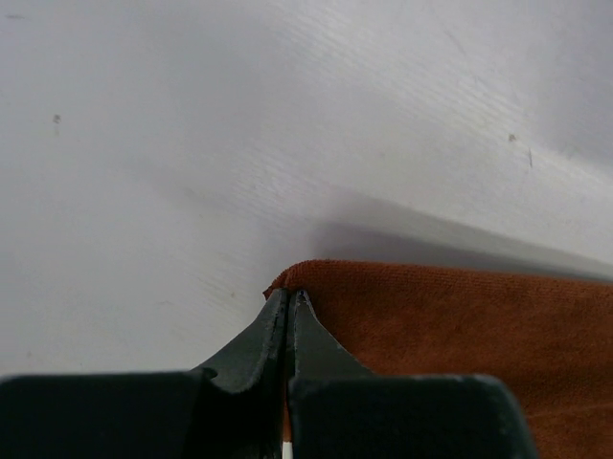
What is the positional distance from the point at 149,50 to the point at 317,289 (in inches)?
5.35

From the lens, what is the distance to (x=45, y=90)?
0.621 ft

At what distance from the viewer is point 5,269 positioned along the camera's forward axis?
23.4cm

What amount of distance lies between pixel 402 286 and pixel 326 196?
5.6cm

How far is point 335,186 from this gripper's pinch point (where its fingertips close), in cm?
5.9

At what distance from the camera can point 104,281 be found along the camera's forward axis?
223mm

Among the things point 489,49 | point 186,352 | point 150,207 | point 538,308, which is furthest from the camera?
point 186,352

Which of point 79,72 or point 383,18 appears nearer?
point 383,18

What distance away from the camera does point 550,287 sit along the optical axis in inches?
6.80

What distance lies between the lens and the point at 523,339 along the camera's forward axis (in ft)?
0.600

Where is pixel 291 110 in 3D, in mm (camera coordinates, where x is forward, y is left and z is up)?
(171, 10, 56)

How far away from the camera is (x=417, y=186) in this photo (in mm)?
173

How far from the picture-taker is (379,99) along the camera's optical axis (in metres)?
0.163

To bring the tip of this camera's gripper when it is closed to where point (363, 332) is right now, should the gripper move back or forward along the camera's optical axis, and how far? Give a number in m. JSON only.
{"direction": "forward", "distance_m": 0.025}

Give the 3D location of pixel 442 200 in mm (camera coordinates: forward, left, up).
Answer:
(173, -60, 15)

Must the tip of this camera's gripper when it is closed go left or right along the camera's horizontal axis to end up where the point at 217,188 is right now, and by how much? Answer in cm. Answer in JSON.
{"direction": "left", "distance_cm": 4.0}

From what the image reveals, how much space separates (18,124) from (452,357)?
0.258 metres

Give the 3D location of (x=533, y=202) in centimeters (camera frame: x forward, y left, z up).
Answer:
(16.6, -9.9, 1.4)

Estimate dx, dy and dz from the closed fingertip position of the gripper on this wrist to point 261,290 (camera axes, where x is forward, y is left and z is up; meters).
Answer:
(0.058, 0.020, -0.007)

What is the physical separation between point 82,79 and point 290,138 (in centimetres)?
10.9

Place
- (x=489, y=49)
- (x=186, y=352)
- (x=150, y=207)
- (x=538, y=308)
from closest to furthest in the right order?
(x=489, y=49)
(x=538, y=308)
(x=150, y=207)
(x=186, y=352)

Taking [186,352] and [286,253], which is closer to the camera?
[286,253]

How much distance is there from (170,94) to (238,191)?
2.23 inches

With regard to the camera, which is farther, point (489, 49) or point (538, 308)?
point (538, 308)

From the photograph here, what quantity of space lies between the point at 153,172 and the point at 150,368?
0.130m

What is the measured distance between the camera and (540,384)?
0.627 feet

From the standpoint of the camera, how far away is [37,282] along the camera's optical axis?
0.763 ft
